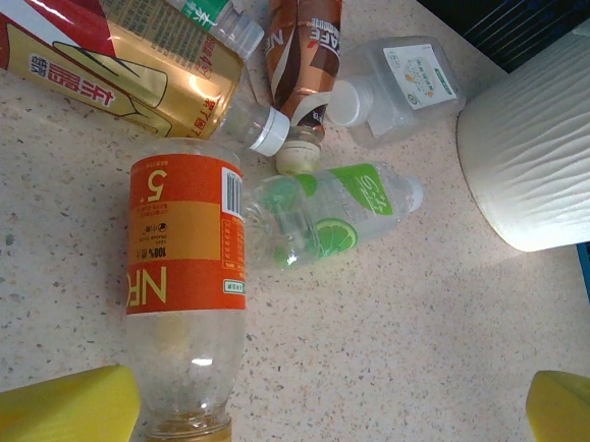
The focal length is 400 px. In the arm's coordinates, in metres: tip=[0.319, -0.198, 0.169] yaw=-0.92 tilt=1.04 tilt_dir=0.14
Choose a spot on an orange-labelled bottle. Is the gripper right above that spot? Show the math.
Orange-labelled bottle: at (185, 295)
Going straight down, the gripper lands at: (169, 393)
Error right in the image ≈ -0.003 m
Error up in the image ≈ 0.041 m
Image right, in the arm's axes = (cos(yaw), sin(yaw)) = (cos(-0.92), sin(-0.92)) = (0.606, -0.796)
Image up, in the arm's axes = (-sin(yaw), cos(yaw)) = (0.796, 0.606)
Move = error right · image right + error up · image up = -0.003 · (0.606, -0.796) + 0.041 · (0.796, 0.606) = (0.031, 0.027) m
New position = tip + move = (0.319, -0.198) + (0.031, 0.027) = (0.350, -0.171) m
Length of the move = √(0.031² + 0.027²) = 0.041 m
Lined up (within 0.02 m)? 0.041 ≥ 0.02, so no
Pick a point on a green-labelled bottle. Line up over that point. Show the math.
Green-labelled bottle: at (332, 213)
Going straight down, the gripper lands at: (169, 393)
Error right in the image ≈ 0.078 m
Error up in the image ≈ 0.105 m
Image right, in the arm's axes = (cos(yaw), sin(yaw)) = (cos(-0.92), sin(-0.92)) = (0.606, -0.796)
Image up, in the arm's axes = (-sin(yaw), cos(yaw)) = (0.796, 0.606)
Move = error right · image right + error up · image up = 0.078 · (0.606, -0.796) + 0.105 · (0.796, 0.606) = (0.131, 0.002) m
New position = tip + move = (0.319, -0.198) + (0.131, 0.002) = (0.450, -0.196) m
Length of the move = √(0.131² + 0.002²) = 0.131 m
Already lined up (within 0.02 m)? 0.131 ≥ 0.02, so no
